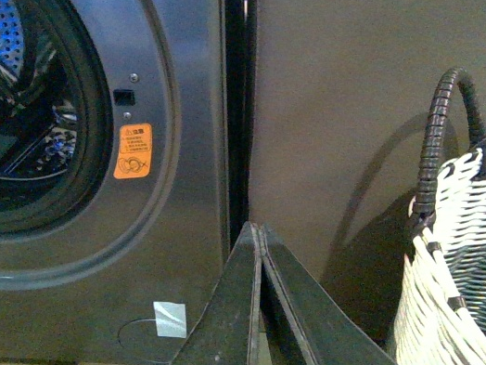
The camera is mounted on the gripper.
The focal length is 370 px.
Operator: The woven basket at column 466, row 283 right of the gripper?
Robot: yes
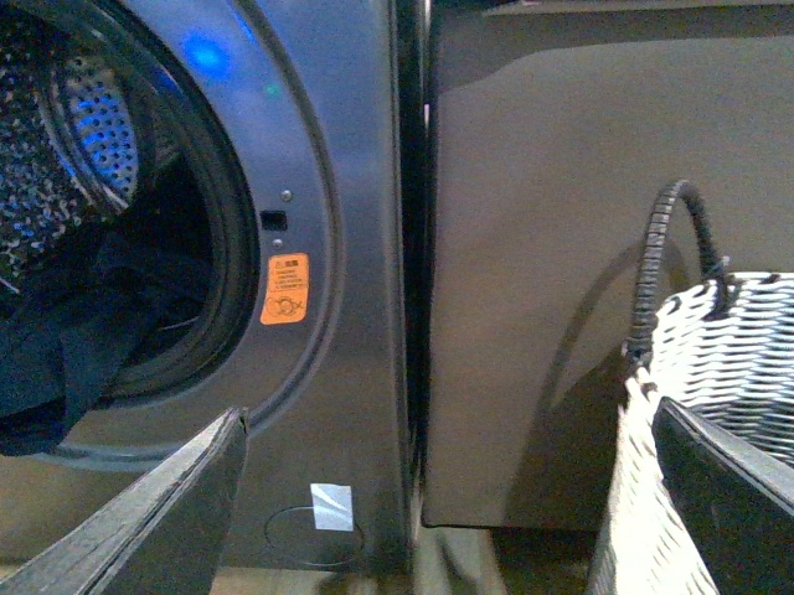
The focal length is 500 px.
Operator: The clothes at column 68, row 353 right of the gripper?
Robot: no
